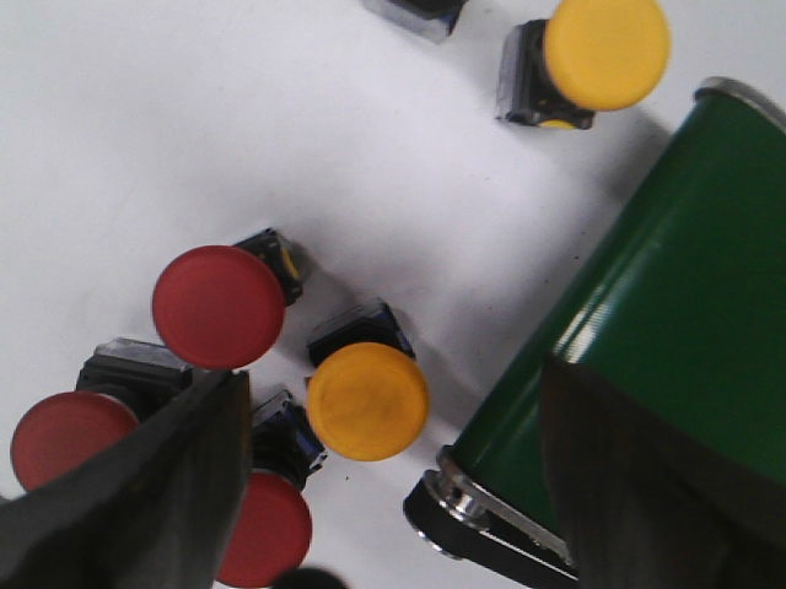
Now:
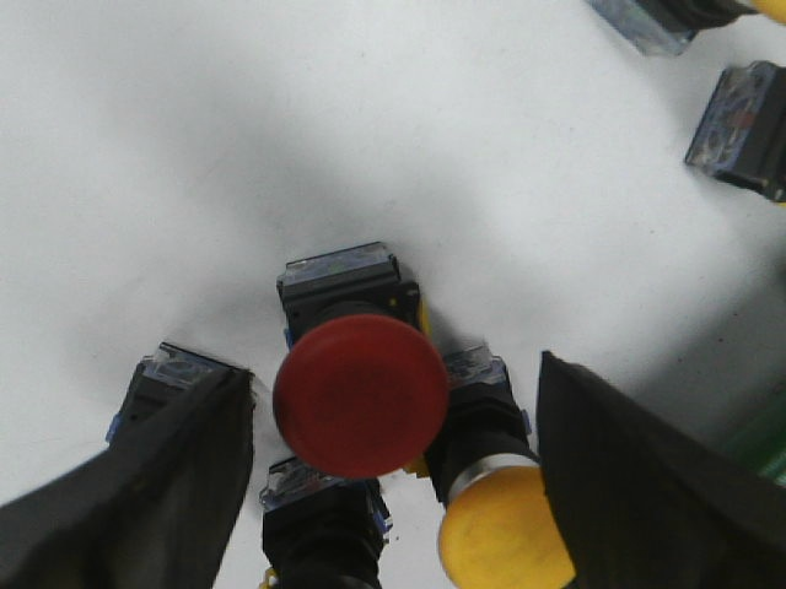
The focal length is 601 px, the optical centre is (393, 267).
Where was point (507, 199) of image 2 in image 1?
[362, 174]
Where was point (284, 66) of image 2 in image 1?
[166, 110]
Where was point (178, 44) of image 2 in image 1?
[87, 110]
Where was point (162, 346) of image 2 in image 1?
[117, 339]
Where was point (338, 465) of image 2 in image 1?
[210, 359]
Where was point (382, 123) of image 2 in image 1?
[249, 136]
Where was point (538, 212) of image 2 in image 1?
[390, 180]
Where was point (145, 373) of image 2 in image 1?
[100, 352]
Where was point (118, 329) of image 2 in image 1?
[81, 334]
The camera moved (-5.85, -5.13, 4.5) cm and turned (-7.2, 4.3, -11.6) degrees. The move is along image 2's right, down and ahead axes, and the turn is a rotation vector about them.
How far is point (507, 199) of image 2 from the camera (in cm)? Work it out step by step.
Same point in image 1: (362, 174)
Lens distortion: small
Without the rotation = (362, 174) rotated by (7.2, -4.3, 11.6) degrees = (343, 85)
Disparity in x = 343 - 507 = -164 px
Pixels from centre = 343 - 393 = -50 px
Depth = (focal length · move right - pixels from centre · move ahead) / disparity = (601 · (-5.85) - (-50) · 4.5) / (-164) = (-3515.85 - (-225)) / (-164) = -3290.85 / (-164) = 20.1 cm
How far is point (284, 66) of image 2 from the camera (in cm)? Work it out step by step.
Same point in image 1: (166, 110)
Lens distortion: small
Without the rotation = (166, 110) rotated by (7.2, -4.3, 11.6) degrees = (148, -31)
Disparity in x = 148 - 284 = -136 px
Pixels from centre = 148 - 393 = -245 px
Depth = (focal length · move right - pixels from centre · move ahead) / disparity = (601 · (-5.85) - (-245) · 4.5) / (-136) = (-3515.85 - (-1102.5)) / (-136) = -2413.35 / (-136) = 17.7 cm
